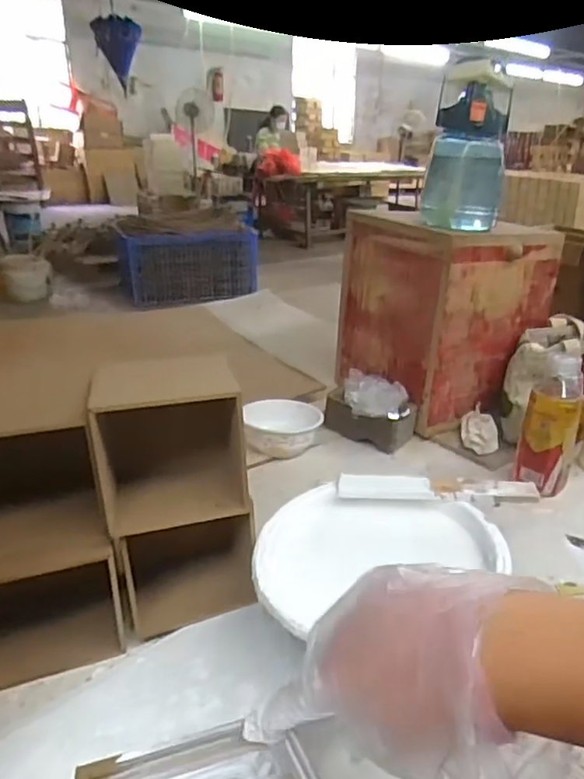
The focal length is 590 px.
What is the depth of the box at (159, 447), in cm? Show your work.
Endpoints: (158, 358), (177, 527)
Actual span ≈ 14.6 cm
Span in the image = √((177 − 158)² + (527 − 358)²) = 170 px
Distance = focal length × actual span ÷ span in the image = 590 × 14.6 ÷ 170 = 50.7 cm
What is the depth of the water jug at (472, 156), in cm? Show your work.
Endpoints: (487, 59), (455, 231)
Actual span ≈ 23.8 cm
Span in the image = √((487 − 455)² + (231 − 59)²) = 175 px
Distance = focal length × actual span ÷ span in the image = 590 × 23.8 ÷ 175 = 80.2 cm
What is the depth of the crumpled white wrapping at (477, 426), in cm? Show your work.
Endpoints: (479, 402), (479, 456)
Actual span ≈ 8.1 cm
Span in the image = 456 − 402 = 54 px
Distance = focal length × actual span ÷ span in the image = 590 × 8.1 ÷ 54 = 88.5 cm
